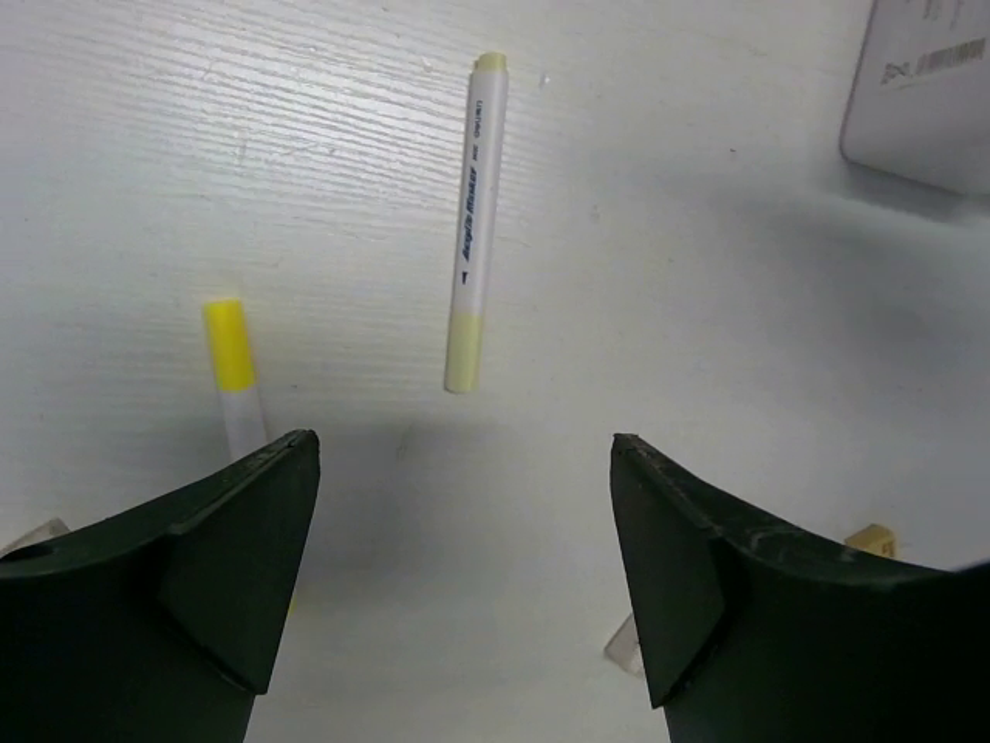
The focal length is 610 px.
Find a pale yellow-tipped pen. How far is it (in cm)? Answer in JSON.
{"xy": [475, 219], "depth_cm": 22.8}
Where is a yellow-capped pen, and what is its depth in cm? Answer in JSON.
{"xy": [232, 364], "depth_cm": 20.8}
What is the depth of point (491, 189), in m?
0.229
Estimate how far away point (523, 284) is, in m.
0.242
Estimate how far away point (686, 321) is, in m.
0.268
